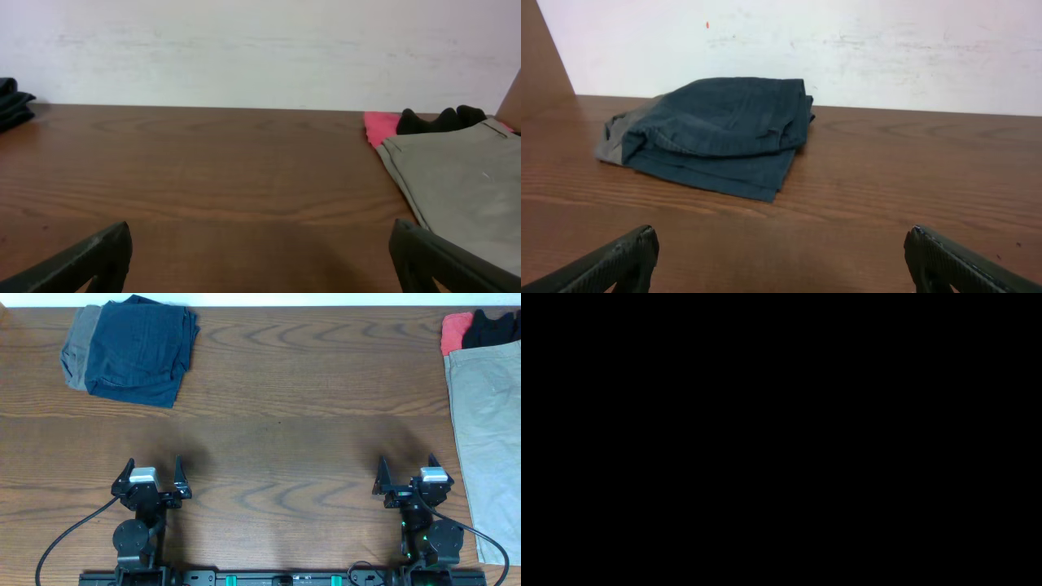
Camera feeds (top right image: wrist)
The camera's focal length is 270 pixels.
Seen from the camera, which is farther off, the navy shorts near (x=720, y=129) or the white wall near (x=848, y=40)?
Of the navy shorts near (x=720, y=129) and the white wall near (x=848, y=40), the one sitting further away is the white wall.
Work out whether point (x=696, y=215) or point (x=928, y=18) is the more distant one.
Of point (x=696, y=215) and point (x=928, y=18), the more remote from the camera is point (x=928, y=18).
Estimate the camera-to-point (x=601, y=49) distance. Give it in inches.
The depth of point (x=601, y=49) is 21.9 in.
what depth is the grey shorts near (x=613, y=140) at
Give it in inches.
The grey shorts near (x=613, y=140) has a depth from the camera of 15.8 in.
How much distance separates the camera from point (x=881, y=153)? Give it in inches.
The z-distance from the camera to point (x=881, y=153) is 17.4 in.
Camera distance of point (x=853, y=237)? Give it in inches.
Seen from the camera, point (x=853, y=237) lies at a depth of 11.6 in.
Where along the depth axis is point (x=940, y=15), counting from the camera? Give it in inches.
From the viewpoint of this photo, point (x=940, y=15) is 19.2 in away.
